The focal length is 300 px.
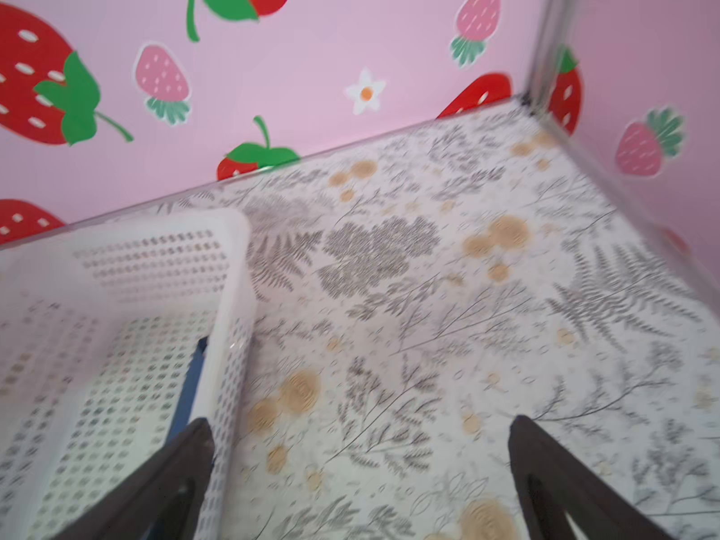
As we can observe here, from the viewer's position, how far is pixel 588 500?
6.4 cm

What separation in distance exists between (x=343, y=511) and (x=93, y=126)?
0.562 meters

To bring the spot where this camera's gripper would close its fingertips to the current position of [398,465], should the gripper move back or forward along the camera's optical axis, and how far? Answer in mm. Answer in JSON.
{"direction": "forward", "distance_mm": 155}

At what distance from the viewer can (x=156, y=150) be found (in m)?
0.476

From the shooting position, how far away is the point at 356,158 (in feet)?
1.542

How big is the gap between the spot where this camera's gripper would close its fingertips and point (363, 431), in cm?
19.2

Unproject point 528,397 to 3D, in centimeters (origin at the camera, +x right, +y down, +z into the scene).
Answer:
(14.3, 10.1, 25.8)

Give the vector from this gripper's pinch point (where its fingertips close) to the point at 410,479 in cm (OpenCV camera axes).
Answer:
(4.1, 10.7, 14.9)

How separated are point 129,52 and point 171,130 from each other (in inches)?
3.84

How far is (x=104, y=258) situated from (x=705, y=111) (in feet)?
2.046

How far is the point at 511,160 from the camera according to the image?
407 millimetres

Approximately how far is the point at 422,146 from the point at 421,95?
92 mm

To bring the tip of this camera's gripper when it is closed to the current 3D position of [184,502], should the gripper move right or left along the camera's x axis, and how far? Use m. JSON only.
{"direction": "left", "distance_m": 0.047}

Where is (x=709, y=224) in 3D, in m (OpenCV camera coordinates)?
(0.349, -0.043, 0.299)

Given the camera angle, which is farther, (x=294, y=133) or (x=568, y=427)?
(x=294, y=133)

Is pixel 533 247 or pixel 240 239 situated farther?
pixel 533 247

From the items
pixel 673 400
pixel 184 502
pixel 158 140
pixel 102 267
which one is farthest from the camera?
pixel 158 140

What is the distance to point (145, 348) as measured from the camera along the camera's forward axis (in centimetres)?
35.1

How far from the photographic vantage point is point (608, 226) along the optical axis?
0.329 metres

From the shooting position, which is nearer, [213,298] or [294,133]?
[213,298]

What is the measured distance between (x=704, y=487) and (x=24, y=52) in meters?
0.768

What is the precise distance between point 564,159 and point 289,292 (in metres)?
0.387

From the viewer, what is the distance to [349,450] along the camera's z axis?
263 millimetres

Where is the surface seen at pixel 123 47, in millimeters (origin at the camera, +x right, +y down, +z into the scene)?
(-297, -263, 375)

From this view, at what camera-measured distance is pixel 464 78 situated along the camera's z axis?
0.474m

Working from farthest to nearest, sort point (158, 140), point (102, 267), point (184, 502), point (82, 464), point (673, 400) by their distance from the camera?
point (158, 140) → point (102, 267) → point (82, 464) → point (673, 400) → point (184, 502)

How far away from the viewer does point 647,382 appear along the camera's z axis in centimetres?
24.9
